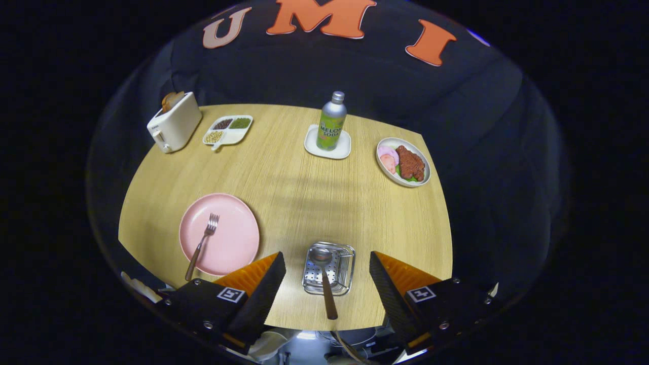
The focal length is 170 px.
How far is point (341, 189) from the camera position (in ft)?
1.341

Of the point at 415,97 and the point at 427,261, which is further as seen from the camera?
the point at 415,97

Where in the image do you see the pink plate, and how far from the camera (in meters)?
(227, 222), 0.307 meters

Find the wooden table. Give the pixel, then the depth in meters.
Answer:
(304, 193), 0.387 meters

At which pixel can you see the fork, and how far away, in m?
(203, 243), 0.267 m

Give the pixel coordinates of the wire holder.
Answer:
(329, 267)

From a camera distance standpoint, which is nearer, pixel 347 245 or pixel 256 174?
pixel 347 245

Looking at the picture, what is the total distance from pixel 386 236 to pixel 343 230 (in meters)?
0.106

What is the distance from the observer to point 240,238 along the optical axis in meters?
0.294

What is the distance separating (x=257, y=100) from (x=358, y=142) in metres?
0.542

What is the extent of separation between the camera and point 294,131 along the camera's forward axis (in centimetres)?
49.0

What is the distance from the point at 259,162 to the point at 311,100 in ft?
1.403

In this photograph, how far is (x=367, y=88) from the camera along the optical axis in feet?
1.725

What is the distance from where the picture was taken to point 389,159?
461mm

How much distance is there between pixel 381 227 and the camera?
1.209 ft

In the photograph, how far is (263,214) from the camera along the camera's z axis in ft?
1.116

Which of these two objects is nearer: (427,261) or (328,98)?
(427,261)

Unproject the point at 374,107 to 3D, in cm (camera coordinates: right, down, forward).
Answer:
(19.6, -40.4, 61.8)

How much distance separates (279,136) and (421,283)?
515mm

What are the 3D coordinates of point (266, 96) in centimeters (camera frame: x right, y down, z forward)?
(-27.9, -48.2, 59.8)

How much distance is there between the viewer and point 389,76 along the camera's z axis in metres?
0.448
